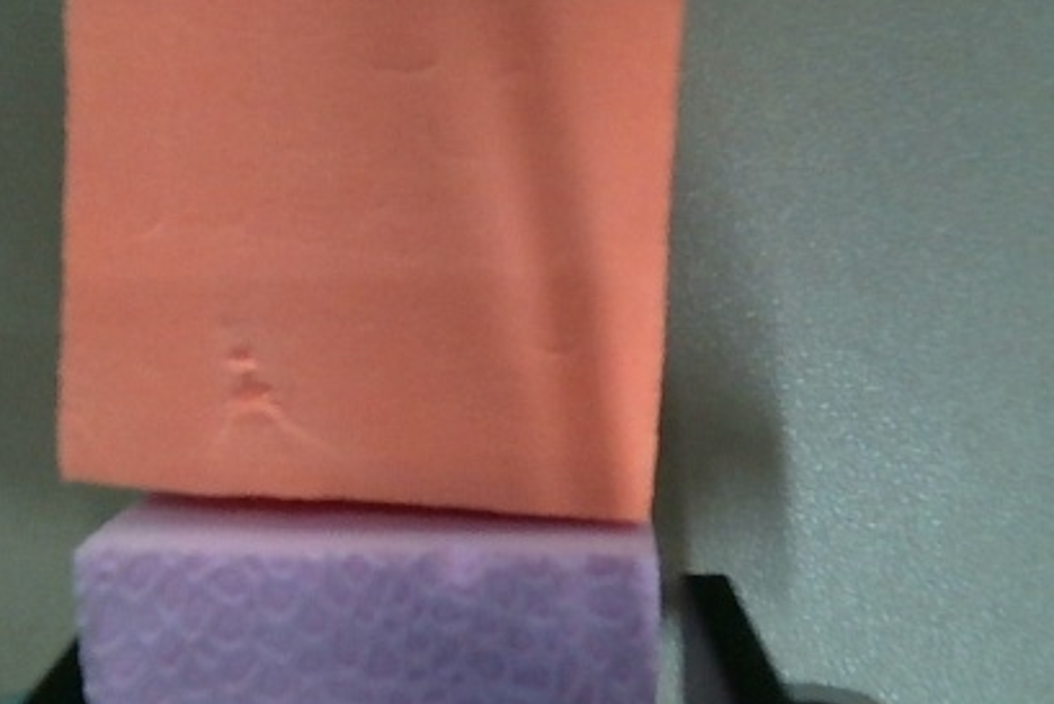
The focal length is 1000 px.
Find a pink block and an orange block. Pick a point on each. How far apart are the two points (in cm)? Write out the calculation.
Pink block: pixel (372, 674), depth ≈ 10.1 cm
Orange block: pixel (372, 210), depth ≈ 10.0 cm
Offset across the image ≈ 4.7 cm
Depth offset = 10.1 - 10.0 = 0.1 cm
Total distance = sqrt(offset across the image^2 + depth offset^2) = sqrt(4.7^2 + 0.1^2) = 4.7 cm
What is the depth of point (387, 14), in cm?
9.8
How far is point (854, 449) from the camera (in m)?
0.156
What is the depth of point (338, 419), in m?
0.101
